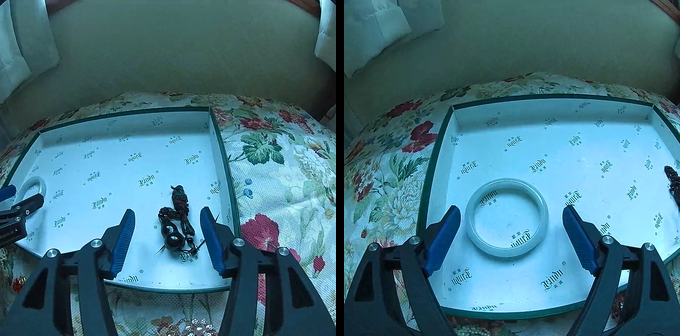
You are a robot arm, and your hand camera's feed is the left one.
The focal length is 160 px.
Let me know the depth of the floral cloth at column 295, row 181.
a) 0.018m
b) 0.075m
c) 0.037m
d) 0.154m
Answer: d)
How far away does the surface at column 262, row 127 sit from the point where this was shot?
a) 0.378m
b) 0.566m
c) 0.168m
d) 0.252m
Answer: d)
Of the surface at column 53, row 94 and the surface at column 141, row 279, which one is farther from the camera?
a) the surface at column 141, row 279
b) the surface at column 53, row 94
Answer: b)
Could you tell me how far apart the floral cloth at column 295, row 181 and the surface at column 53, row 94 really are?
a) 0.657m
b) 0.468m
Answer: a)
Which of the surface at column 216, row 244 or the surface at column 277, row 162 is the shorter distance from the camera?
a) the surface at column 277, row 162
b) the surface at column 216, row 244
Answer: b)
Where along the depth axis is the surface at column 170, row 122, counting from the camera?
a) 0.489m
b) 0.224m
Answer: b)
Depth estimate for the surface at column 173, row 265, please.
a) 0.115m
b) 0.207m
c) 0.064m
Answer: a)
